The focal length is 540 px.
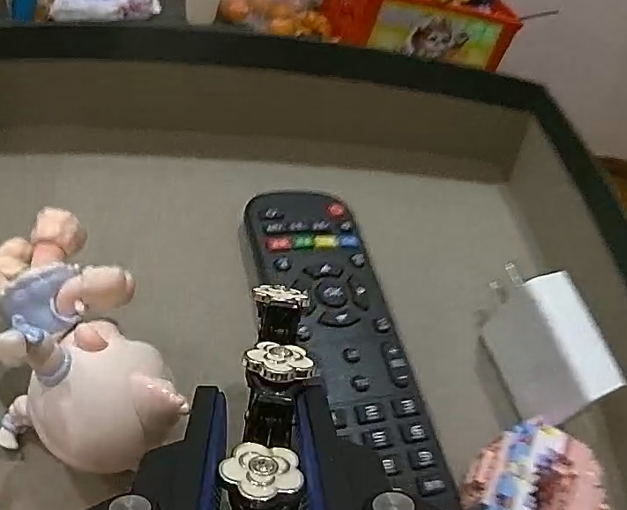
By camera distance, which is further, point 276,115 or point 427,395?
point 276,115

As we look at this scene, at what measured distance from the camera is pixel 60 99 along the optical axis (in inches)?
8.20

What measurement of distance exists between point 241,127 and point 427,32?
0.775m

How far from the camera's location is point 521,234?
0.260 metres

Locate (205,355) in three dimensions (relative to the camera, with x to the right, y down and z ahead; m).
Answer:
(-0.036, 0.034, 0.177)

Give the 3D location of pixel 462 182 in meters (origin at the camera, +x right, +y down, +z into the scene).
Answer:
(0.077, -0.037, 0.272)

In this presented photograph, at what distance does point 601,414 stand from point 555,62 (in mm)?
1346

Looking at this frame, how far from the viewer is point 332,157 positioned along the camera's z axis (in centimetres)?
25.2

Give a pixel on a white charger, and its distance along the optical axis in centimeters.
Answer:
(554, 344), 17.6 centimeters

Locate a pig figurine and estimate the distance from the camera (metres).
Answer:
[98,386], 0.118 metres

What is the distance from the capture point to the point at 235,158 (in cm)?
23.9

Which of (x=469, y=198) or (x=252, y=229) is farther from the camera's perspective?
(x=469, y=198)

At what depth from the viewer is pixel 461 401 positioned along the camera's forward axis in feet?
0.629

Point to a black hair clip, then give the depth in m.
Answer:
(266, 476), 0.093 m

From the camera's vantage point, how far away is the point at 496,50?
3.114 ft

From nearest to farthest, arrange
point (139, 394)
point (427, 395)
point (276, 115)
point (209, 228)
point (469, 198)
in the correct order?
point (139, 394) → point (427, 395) → point (209, 228) → point (276, 115) → point (469, 198)

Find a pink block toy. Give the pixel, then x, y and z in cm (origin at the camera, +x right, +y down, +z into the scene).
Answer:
(538,484), at (7.4, 7.2, 15.3)

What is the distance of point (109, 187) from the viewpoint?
0.211 metres

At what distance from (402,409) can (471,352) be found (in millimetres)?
55

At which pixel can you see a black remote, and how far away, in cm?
[336, 317], 18.2 cm

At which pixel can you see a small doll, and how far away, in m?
[27,282], 0.129 m

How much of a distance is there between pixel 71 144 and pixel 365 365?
15.5 centimetres

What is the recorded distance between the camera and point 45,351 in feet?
0.372
